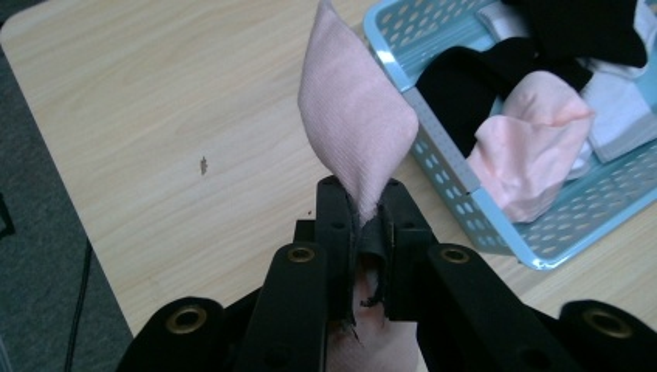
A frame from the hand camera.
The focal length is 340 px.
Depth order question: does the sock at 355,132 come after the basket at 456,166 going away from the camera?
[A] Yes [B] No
B
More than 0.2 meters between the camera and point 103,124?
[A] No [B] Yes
B
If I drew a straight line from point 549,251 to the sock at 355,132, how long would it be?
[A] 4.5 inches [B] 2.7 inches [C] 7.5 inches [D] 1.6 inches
C
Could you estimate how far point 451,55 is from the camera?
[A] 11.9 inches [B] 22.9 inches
A
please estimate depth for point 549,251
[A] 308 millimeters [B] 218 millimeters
B
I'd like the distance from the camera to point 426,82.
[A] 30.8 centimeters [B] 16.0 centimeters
A
